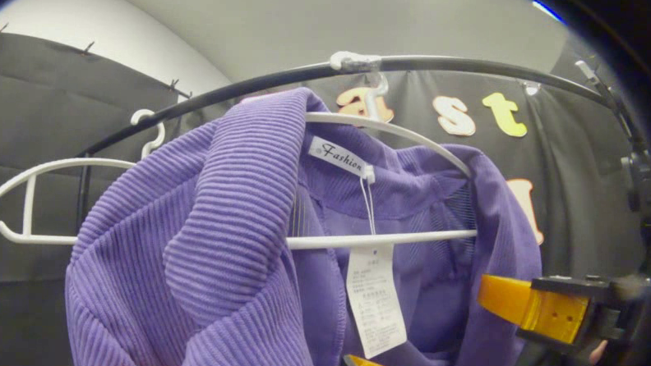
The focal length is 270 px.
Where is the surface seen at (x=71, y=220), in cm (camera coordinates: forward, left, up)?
(57.2, 84.9, -9.6)

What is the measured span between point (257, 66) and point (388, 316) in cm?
329.7

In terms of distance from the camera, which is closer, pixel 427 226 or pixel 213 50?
pixel 427 226

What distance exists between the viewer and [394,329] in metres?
0.16

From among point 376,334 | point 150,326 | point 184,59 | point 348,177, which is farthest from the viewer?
point 184,59

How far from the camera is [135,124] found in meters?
0.29

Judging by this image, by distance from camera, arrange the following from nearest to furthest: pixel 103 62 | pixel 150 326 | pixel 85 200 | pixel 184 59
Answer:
pixel 150 326 → pixel 85 200 → pixel 103 62 → pixel 184 59

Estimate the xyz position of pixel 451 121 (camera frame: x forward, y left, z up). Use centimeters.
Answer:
(100.7, -54.5, 31.7)

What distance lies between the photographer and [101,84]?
2.700 feet

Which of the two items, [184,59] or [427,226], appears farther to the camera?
[184,59]

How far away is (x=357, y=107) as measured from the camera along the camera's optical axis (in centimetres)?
116.7

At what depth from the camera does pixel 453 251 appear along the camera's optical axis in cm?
24.1

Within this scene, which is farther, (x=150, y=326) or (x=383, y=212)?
(x=383, y=212)

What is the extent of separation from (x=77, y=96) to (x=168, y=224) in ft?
3.96

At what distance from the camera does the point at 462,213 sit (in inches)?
9.69

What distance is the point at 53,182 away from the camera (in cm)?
53.5

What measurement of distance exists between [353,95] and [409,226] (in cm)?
110.1

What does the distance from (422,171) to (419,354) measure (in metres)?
0.20

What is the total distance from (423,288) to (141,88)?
152.1 centimetres

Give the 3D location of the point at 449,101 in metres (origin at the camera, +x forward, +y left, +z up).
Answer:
(1.043, -0.569, 0.434)

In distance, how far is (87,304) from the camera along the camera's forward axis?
6.4 cm

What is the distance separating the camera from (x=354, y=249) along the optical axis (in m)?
0.17

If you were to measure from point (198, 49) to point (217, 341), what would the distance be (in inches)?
127.77
